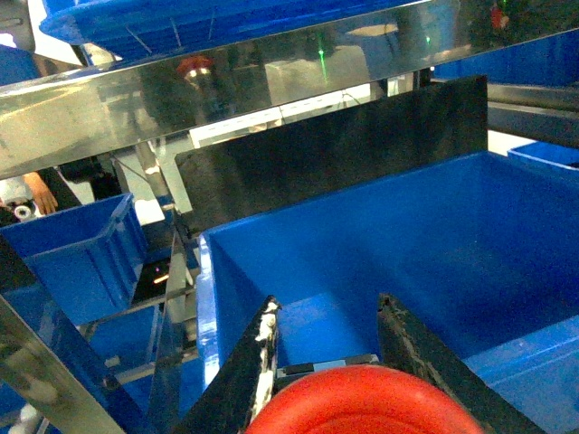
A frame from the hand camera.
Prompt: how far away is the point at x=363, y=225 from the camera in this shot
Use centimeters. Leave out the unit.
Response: 55.9

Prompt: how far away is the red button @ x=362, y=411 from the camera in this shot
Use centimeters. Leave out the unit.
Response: 6.2

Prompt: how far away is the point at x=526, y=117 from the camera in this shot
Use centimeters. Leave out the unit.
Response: 65.8

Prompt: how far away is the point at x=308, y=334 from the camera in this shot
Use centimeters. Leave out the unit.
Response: 52.2

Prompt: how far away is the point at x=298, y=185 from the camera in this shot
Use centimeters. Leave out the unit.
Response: 53.0

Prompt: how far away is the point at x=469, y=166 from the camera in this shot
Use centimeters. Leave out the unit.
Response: 56.3

